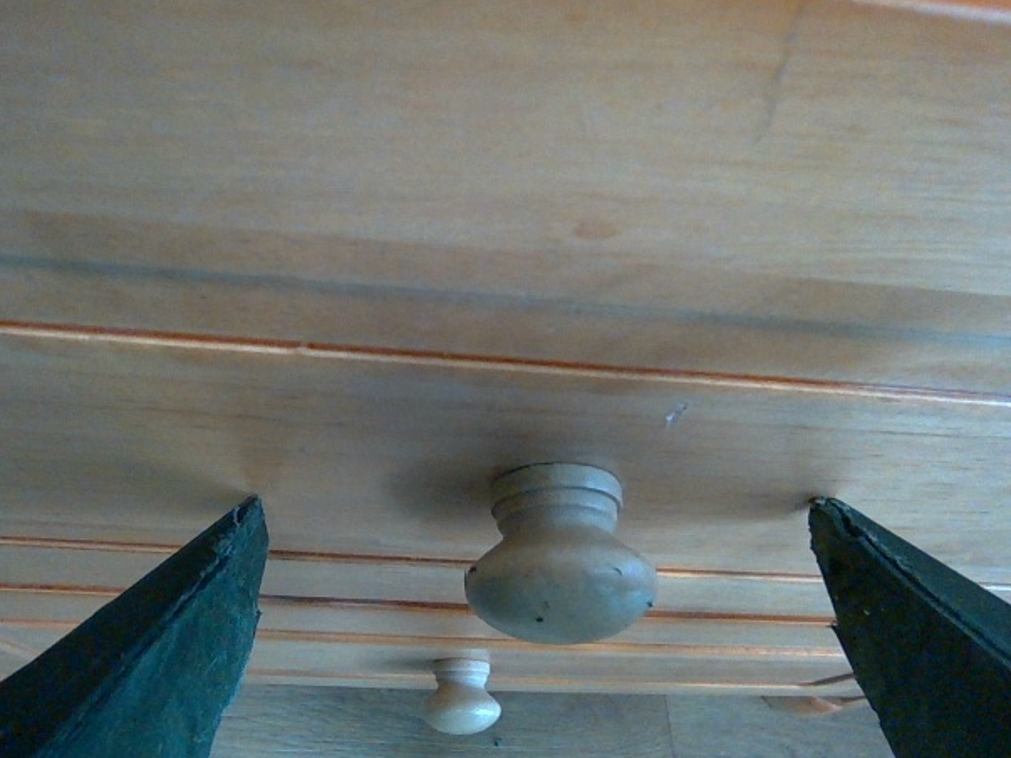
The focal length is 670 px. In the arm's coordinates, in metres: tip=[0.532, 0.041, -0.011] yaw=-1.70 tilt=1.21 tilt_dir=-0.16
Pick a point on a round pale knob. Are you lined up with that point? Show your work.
Round pale knob: pixel (461, 708)
Spot straight below the gripper: (527, 513)
Error right in the image ≈ 0.000 m
Error up in the image ≈ 0.004 m
Image right, in the arm's axes = (cos(yaw), sin(yaw)) = (cos(-1.70), sin(-1.70)) = (-0.129, -0.992)
Image up, in the arm's axes = (-sin(yaw), cos(yaw)) = (0.992, -0.129)
Move = error right · image right + error up · image up = 0.000 · (-0.129, -0.992) + 0.004 · (0.992, -0.129) = (0.004, -0.001) m
Target = tip + move = (0.532, 0.041) + (0.004, -0.001) = (0.536, 0.040) m
Distance to move = √(0.004² + (-0.001)²) = 0.004 m
Lined up (within 0.02 m)? 0.004 < 0.02, so yes
